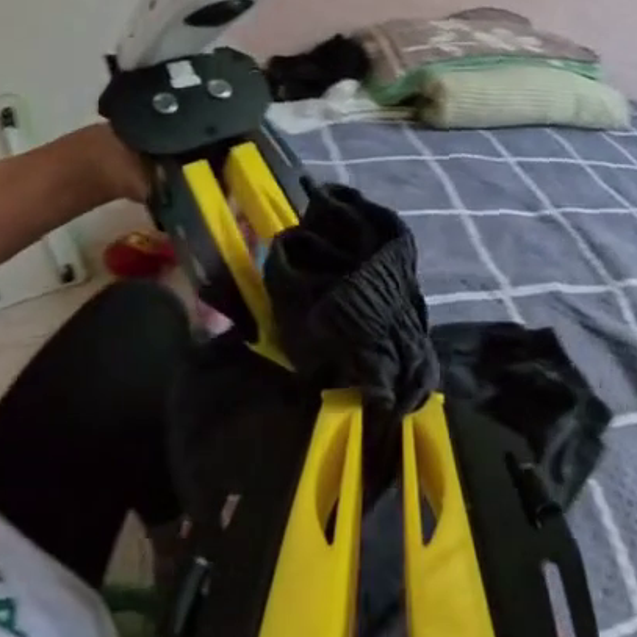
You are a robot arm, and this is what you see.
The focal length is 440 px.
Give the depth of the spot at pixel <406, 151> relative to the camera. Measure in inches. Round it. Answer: 29 in
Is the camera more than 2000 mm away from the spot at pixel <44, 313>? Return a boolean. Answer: false
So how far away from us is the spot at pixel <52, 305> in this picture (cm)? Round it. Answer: 138 cm
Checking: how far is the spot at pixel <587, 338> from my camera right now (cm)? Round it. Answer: 42 cm
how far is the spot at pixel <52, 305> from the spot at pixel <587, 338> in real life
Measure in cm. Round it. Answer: 153 cm
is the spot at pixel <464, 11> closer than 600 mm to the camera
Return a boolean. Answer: false
